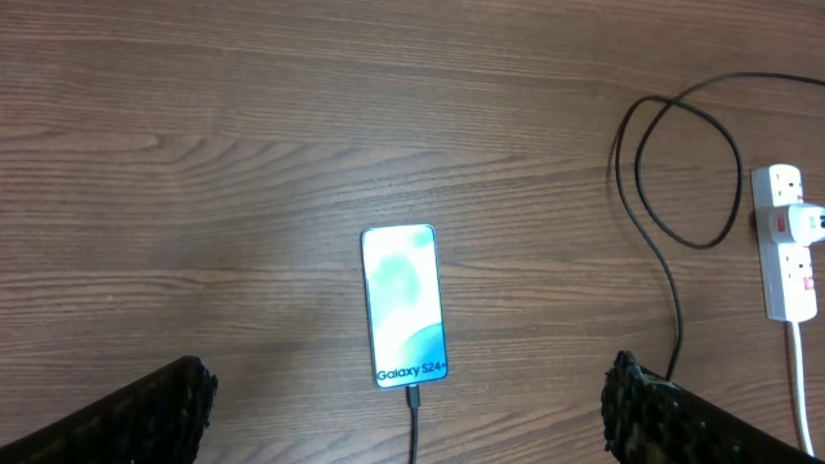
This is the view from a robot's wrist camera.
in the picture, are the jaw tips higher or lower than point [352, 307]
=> Lower.
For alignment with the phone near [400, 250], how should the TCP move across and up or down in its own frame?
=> 1.4 cm left and 13.0 cm down.
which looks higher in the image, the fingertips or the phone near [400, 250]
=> The phone near [400, 250].
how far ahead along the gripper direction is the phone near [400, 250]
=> 30.2 cm.
